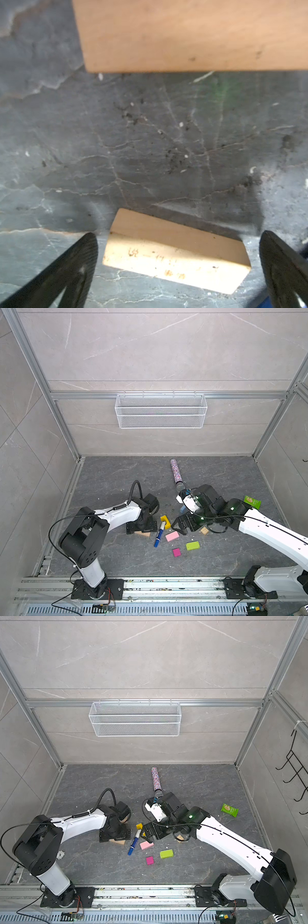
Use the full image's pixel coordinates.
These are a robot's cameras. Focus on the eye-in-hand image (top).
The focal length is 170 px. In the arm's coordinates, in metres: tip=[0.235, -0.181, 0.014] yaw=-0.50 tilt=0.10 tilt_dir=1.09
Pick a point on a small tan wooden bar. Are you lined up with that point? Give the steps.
Small tan wooden bar: pixel (176, 256)
Spot straight below the gripper: (176, 245)
Gap right in the image ≈ 0.000 m
Gap up in the image ≈ 0.000 m
Image right, in the arm's axes = (cos(yaw), sin(yaw)) = (cos(-0.50), sin(-0.50)) = (0.878, -0.479)
Image up, in the arm's axes = (-sin(yaw), cos(yaw)) = (0.479, 0.878)
Move = gap right * image right + gap up * image up = 0.000 * (0.878, -0.479) + 0.000 * (0.479, 0.878) = (0.000, 0.000) m
Target = tip + move = (0.235, -0.181) + (0.000, 0.000) = (0.235, -0.181) m
Distance to move = sqrt(0.000^2 + 0.000^2) = 0.000 m
Lined up (within 0.02 m)? 0.000 < 0.02, so yes
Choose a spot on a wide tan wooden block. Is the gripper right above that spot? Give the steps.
Wide tan wooden block: pixel (205, 35)
Spot straight below the gripper: (176, 245)
Gap right in the image ≈ 0.008 m
Gap up in the image ≈ 0.092 m
Image right, in the arm's axes = (cos(yaw), sin(yaw)) = (cos(-0.50), sin(-0.50)) = (0.878, -0.479)
Image up, in the arm's axes = (-sin(yaw), cos(yaw)) = (0.479, 0.878)
Move = gap right * image right + gap up * image up = 0.008 * (0.878, -0.479) + 0.092 * (0.479, 0.878) = (0.051, 0.077) m
Target = tip + move = (0.235, -0.181) + (0.051, 0.077) = (0.286, -0.104) m
Distance to move = sqrt(0.051^2 + 0.077^2) = 0.092 m
Lined up (within 0.02 m)? 0.092 >= 0.02, so no
